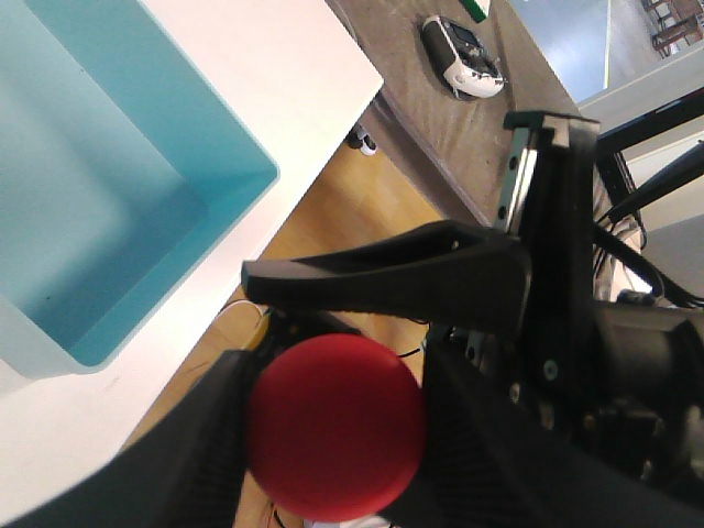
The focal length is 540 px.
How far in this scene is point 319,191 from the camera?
6.048 ft

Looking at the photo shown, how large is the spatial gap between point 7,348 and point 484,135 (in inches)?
35.75

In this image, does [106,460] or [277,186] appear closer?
[106,460]

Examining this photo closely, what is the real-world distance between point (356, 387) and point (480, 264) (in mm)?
79

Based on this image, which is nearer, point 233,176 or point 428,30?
point 233,176

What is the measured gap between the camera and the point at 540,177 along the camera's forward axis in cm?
17.4

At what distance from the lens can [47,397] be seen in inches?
15.25

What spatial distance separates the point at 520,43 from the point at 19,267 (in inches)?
51.81

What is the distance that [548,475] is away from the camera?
71 mm

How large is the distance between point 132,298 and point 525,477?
15.69 inches

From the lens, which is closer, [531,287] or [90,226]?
[531,287]

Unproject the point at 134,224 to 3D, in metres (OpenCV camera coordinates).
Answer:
(-0.189, -0.013, 0.471)

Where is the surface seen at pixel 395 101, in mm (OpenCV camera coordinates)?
(70, -225, 881)

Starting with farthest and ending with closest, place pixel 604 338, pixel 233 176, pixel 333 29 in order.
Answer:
pixel 333 29 → pixel 233 176 → pixel 604 338

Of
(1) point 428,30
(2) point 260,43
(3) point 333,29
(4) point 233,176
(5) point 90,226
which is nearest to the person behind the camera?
(5) point 90,226

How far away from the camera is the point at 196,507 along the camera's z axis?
7.5cm

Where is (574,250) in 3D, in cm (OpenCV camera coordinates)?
(6.5, 0.3, 16.0)

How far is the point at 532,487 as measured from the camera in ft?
0.22

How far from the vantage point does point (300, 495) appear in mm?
98

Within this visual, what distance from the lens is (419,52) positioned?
3.219 ft

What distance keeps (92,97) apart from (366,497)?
0.48 m

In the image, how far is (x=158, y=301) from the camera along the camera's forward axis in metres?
0.36
